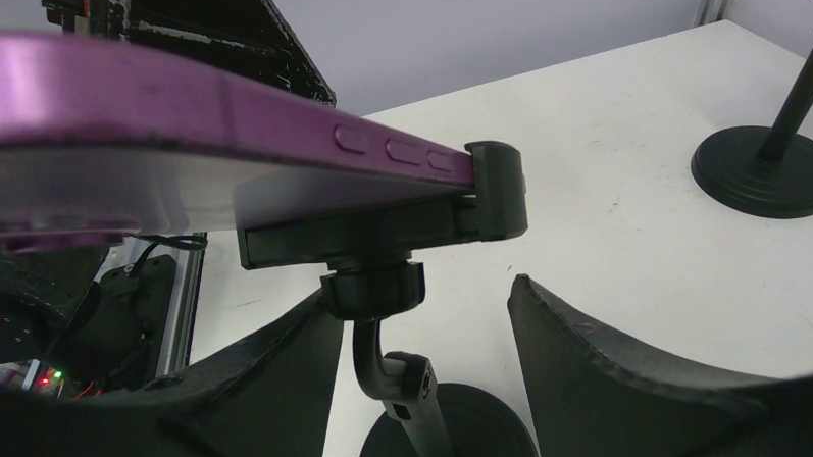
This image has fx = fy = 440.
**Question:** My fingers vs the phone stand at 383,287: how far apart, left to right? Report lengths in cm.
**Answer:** left 1.1 centimetres

